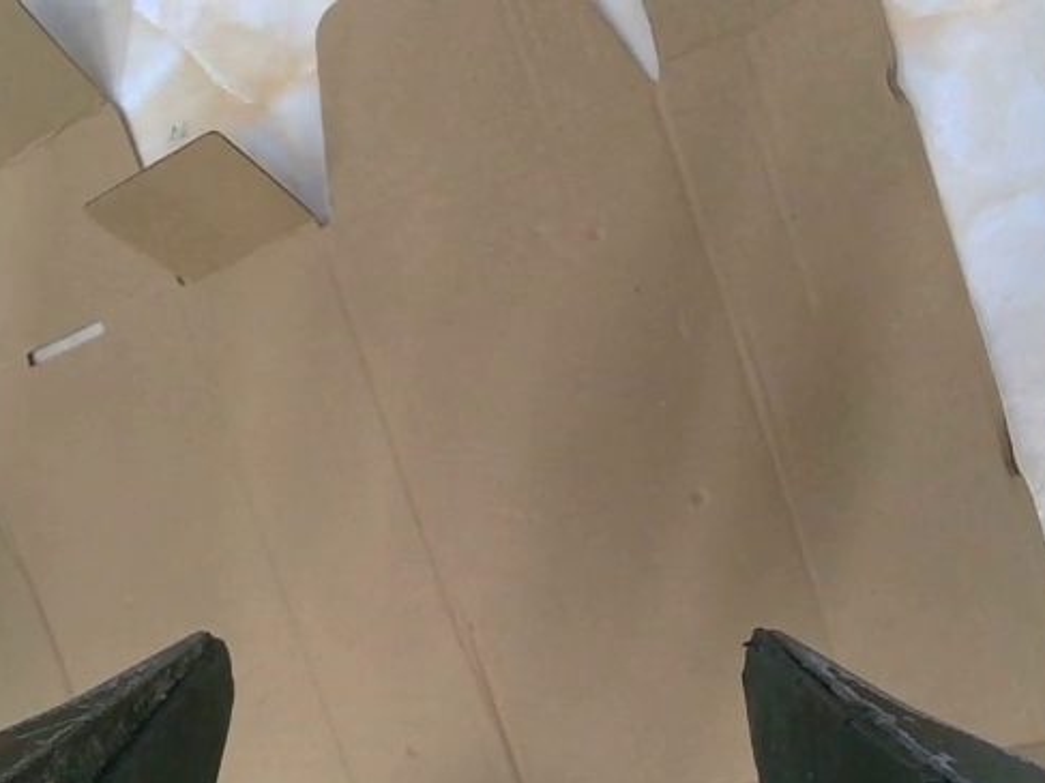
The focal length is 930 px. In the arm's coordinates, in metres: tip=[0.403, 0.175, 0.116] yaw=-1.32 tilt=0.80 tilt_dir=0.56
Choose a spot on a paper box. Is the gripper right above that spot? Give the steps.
Paper box: pixel (488, 438)
Going straight down, the gripper lands at: (602, 560)
Gap right in the image ≈ -0.030 m
Gap up in the image ≈ 0.030 m
Image right, in the arm's axes = (cos(yaw), sin(yaw)) = (cos(-1.32), sin(-1.32)) = (0.248, -0.969)
Image up, in the arm's axes = (-sin(yaw), cos(yaw)) = (0.969, 0.248)
Move = gap right * image right + gap up * image up = -0.030 * (0.248, -0.969) + 0.030 * (0.969, 0.248) = (0.022, 0.037) m
Target = tip + move = (0.403, 0.175) + (0.022, 0.037) = (0.425, 0.212) m
Length of the move = sqrt(0.022^2 + 0.037^2) = 0.043 m
Lined up (within 0.02 m)? 0.043 >= 0.02, so no
